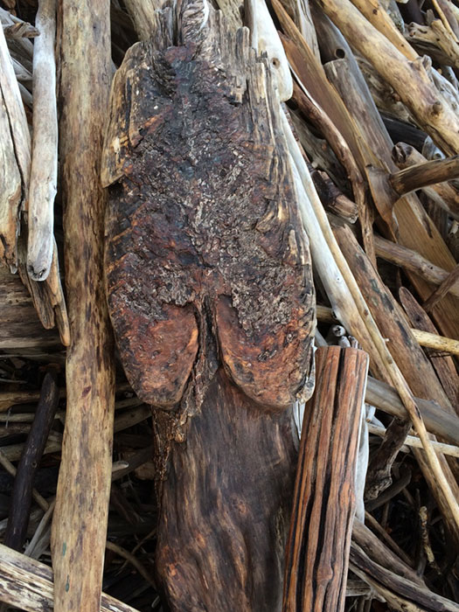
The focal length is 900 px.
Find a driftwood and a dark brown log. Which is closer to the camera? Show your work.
Driftwood: pixel (31, 463), depth ≈ 95.3 cm
Dark brown log: pixel (214, 235), depth ≈ 82.1 cm
Compare the depths: 82.1 < 95.3
Answer: dark brown log
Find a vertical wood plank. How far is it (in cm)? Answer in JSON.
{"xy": [324, 485], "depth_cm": 84.5}
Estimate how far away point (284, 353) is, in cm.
82.4
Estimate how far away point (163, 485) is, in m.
0.88
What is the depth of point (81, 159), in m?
0.92
